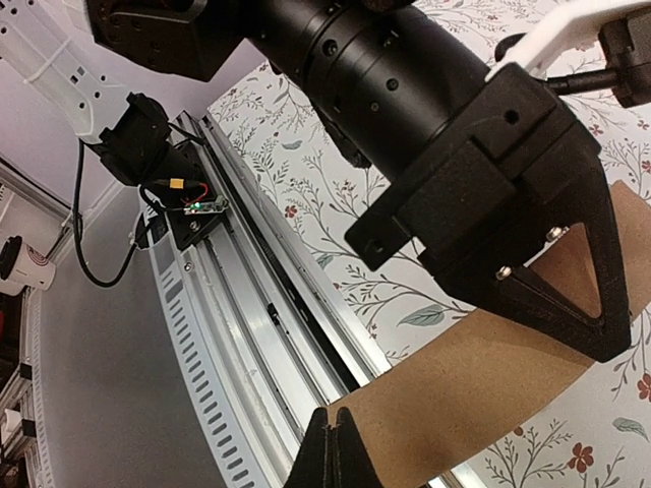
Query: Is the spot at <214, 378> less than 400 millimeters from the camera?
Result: yep
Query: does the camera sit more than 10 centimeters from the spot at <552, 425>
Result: yep
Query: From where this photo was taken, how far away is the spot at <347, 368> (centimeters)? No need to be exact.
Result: 24 centimeters
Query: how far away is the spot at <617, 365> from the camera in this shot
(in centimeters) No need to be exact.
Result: 16 centimeters
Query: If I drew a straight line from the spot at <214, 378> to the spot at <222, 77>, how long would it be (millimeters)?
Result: 492 millimeters
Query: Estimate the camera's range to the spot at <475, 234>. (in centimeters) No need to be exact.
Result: 9 centimeters
